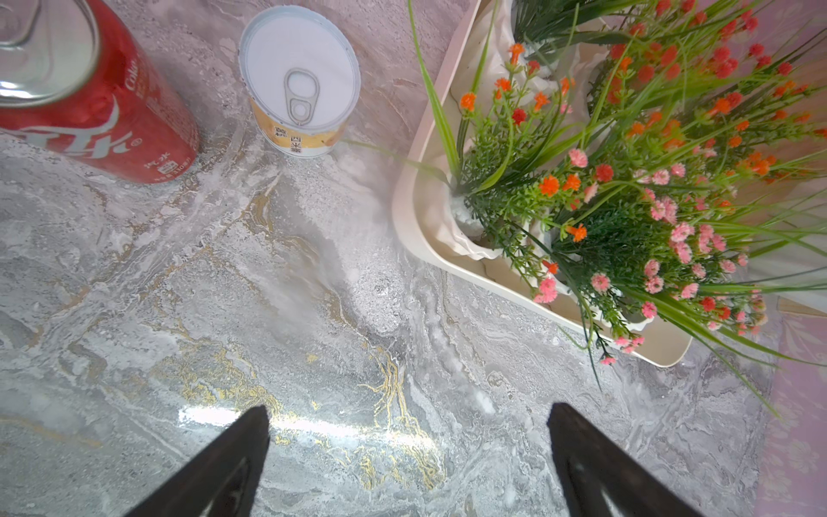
Question: Was the camera aimed too far right to have the red cola can at (87, 101) centred?
Answer: yes

Question: If you covered the half of the photo that doesn't show the red cola can at (87, 101), which half would stay visible, left or right?
Answer: left

